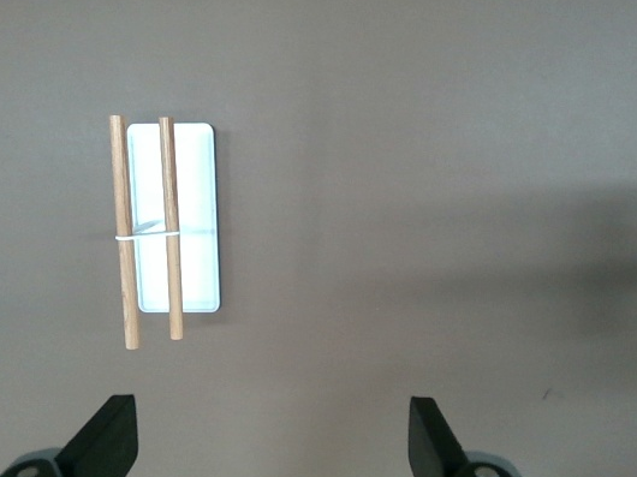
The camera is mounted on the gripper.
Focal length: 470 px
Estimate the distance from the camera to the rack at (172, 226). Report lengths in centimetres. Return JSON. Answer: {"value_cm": 49.3}
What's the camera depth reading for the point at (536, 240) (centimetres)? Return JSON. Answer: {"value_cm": 62.0}
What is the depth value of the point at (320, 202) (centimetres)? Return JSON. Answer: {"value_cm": 60.1}
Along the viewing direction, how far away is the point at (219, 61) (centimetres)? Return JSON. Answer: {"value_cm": 57.1}
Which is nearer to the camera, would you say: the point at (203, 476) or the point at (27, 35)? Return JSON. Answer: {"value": "point at (27, 35)"}
